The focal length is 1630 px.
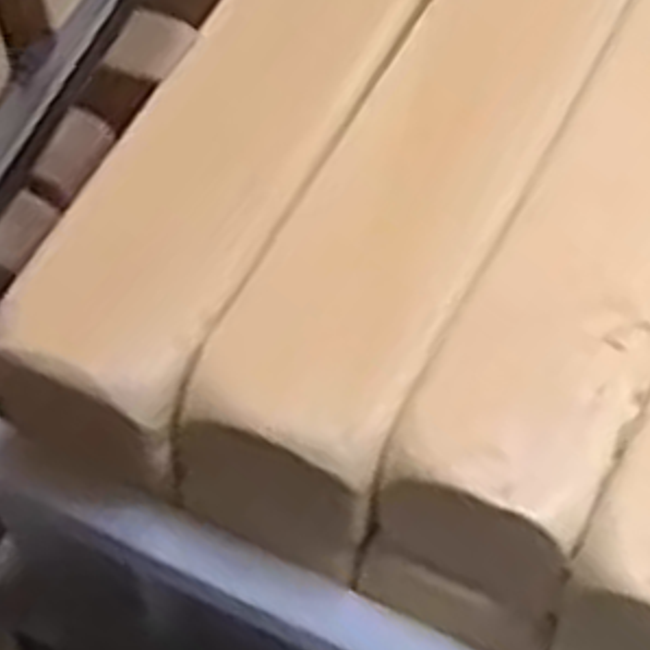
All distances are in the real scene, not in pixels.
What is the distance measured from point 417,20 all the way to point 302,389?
0.18m

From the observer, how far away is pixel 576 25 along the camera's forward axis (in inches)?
25.93

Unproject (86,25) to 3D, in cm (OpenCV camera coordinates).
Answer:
(-12.5, -15.8, 85.5)

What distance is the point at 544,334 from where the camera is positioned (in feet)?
1.89

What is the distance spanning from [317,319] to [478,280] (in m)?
0.06

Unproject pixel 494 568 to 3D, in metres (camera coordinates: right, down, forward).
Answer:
(0.060, 0.085, 0.581)

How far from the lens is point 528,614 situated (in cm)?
57.7

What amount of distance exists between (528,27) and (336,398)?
0.627 feet

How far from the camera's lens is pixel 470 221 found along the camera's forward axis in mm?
605

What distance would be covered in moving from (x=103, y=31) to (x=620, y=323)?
1.305 feet

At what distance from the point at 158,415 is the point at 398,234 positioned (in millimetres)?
110

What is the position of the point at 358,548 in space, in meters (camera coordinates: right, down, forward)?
(0.012, 0.079, 0.591)

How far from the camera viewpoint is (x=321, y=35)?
0.65m

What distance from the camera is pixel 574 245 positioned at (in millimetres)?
597

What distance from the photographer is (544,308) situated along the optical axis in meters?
0.58

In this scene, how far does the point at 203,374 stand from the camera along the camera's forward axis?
57.2cm

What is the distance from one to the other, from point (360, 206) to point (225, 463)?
107mm

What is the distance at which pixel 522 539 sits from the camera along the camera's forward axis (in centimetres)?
57.5
